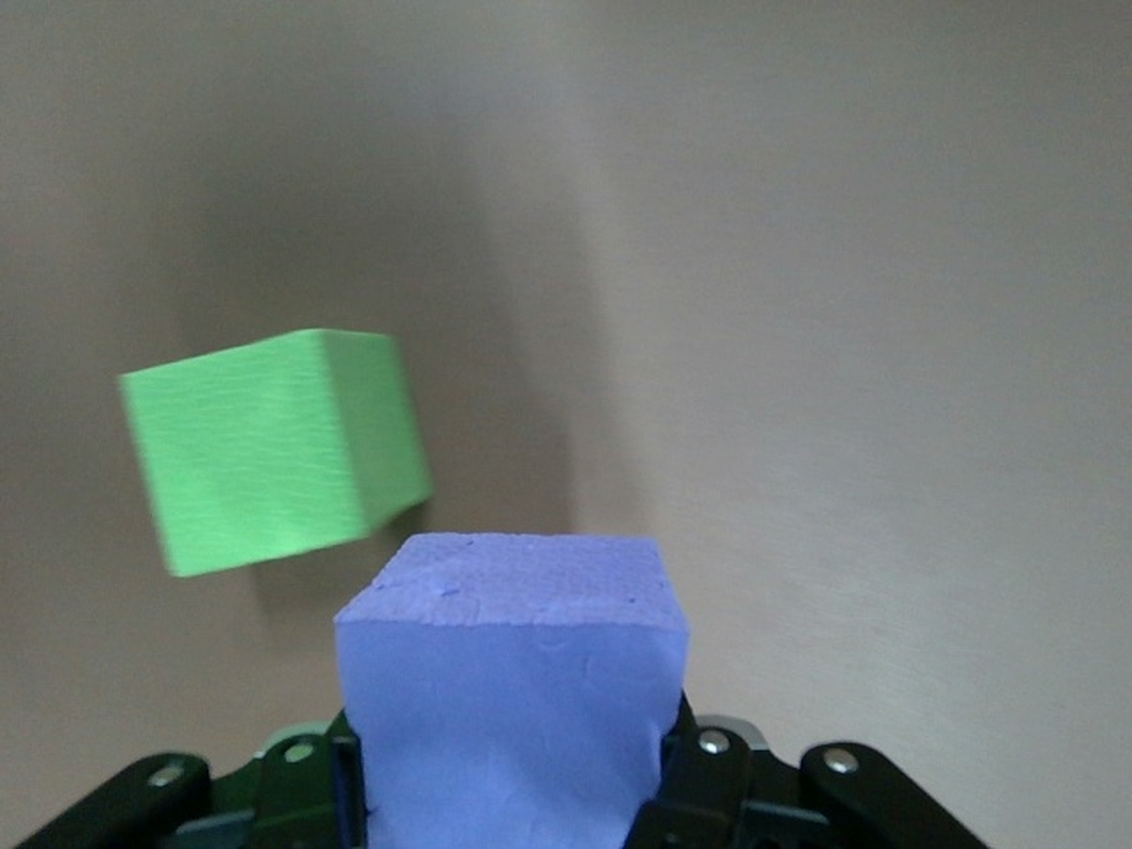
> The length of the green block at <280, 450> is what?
Approximately 8.5 cm
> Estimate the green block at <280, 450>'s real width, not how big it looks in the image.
Approximately 6.0 cm
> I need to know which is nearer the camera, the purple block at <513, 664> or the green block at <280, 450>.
The purple block
